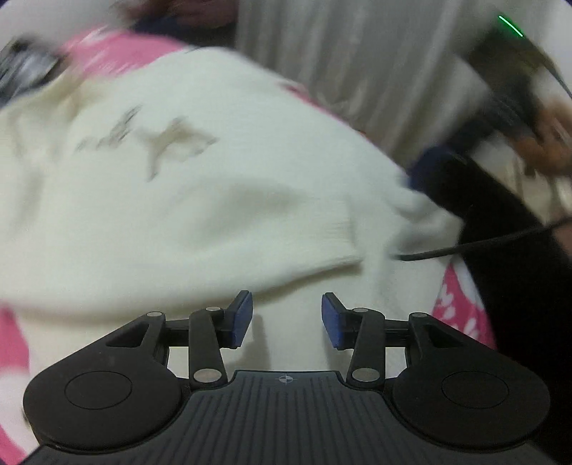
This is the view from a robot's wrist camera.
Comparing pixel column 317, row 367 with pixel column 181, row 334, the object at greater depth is pixel column 317, row 367.
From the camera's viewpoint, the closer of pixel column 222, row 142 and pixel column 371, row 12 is pixel column 222, row 142.
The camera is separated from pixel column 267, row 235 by 24 centimeters.
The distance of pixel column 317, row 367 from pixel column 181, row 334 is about 14 centimeters.
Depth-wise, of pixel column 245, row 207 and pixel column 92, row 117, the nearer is pixel column 245, row 207.
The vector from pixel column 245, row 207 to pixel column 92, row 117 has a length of 29 centimeters.
